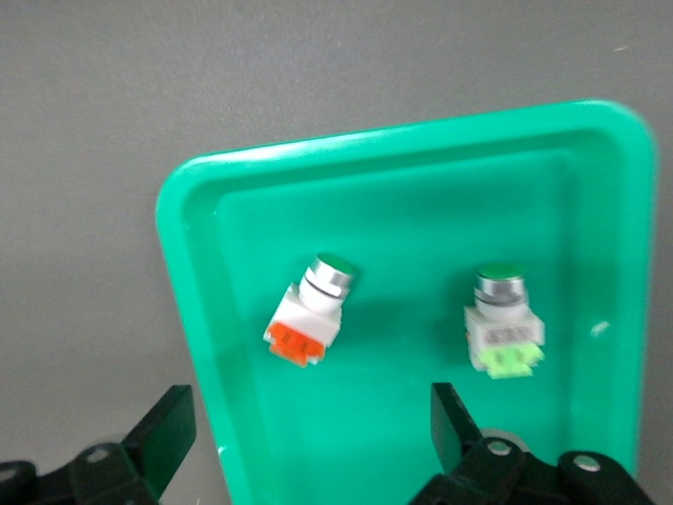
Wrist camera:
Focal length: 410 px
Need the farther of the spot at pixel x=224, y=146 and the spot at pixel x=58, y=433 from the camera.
the spot at pixel x=58, y=433
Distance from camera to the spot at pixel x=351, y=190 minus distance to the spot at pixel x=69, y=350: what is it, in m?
-0.040 m
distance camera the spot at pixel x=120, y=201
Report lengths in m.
0.253 m
